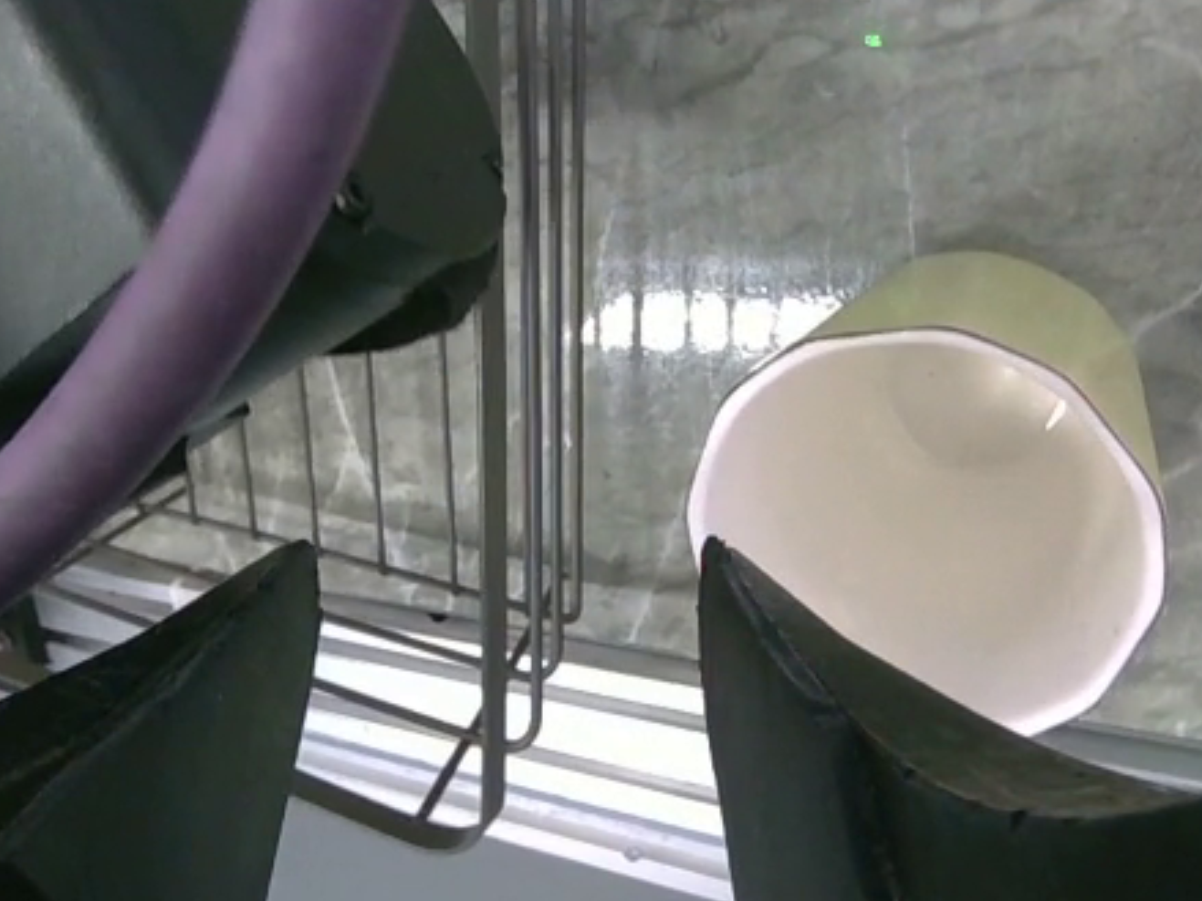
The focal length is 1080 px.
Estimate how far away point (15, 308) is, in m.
0.103
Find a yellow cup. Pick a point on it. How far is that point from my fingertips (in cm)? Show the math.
Where the fingertips would meet: pixel (503, 569), depth ≈ 14.9 cm
Yellow cup: pixel (959, 497), depth ≈ 29.2 cm
Forward = object depth - fingertip depth = 29.2 - 14.9 = 14.3 cm
Right of the fingertips ≈ 11.9 cm
Down from the fingertips ≈ -0.2 cm
Distance = √(forward² + right² + down²) = √(14.3² + 11.9² + (-0.2)²) = 18.6 cm
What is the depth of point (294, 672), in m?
0.134
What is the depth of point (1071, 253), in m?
0.268
